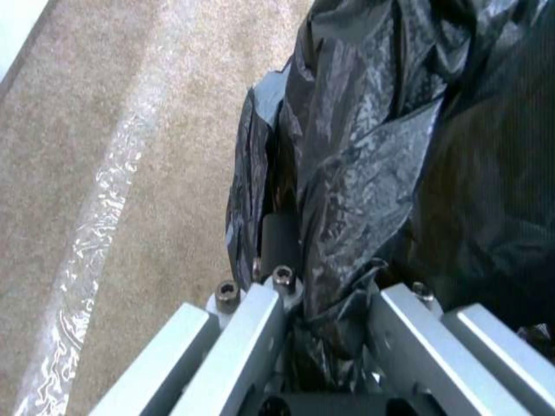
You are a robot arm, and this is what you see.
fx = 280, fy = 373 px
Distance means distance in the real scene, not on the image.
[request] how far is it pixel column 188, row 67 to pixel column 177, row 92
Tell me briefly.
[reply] The distance is about 4.4 cm.
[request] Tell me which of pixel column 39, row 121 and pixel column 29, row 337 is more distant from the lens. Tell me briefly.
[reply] Pixel column 39, row 121, I'd say.
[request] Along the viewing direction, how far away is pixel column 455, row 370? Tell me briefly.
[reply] Depth: 6.6 cm.
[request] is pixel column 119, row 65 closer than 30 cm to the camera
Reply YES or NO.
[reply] NO
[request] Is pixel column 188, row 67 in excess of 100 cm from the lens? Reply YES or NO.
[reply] NO
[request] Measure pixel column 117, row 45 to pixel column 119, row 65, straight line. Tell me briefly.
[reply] About 3.0 cm.
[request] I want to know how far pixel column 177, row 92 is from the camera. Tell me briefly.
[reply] Pixel column 177, row 92 sits about 45.2 cm away.
